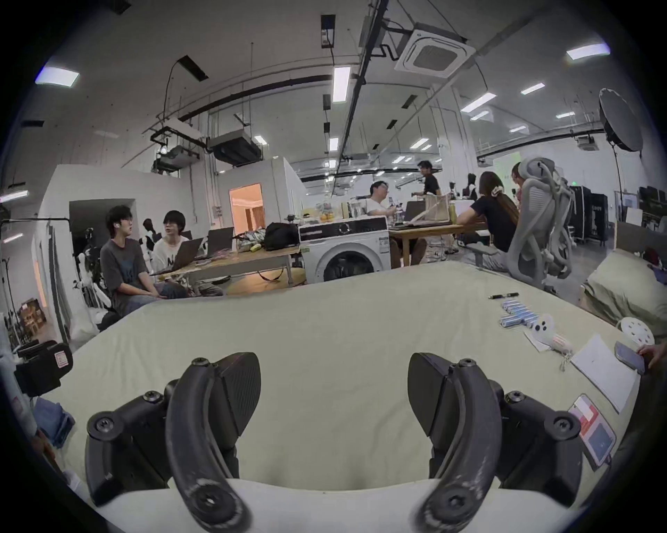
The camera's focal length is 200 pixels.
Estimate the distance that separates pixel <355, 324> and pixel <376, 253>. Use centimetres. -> 82.6 centimetres
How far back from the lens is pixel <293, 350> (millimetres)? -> 455 millimetres
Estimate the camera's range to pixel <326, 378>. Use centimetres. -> 34.9 centimetres
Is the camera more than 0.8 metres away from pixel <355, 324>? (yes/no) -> no
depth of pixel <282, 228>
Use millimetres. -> 1196 millimetres
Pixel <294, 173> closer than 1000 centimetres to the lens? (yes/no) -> yes
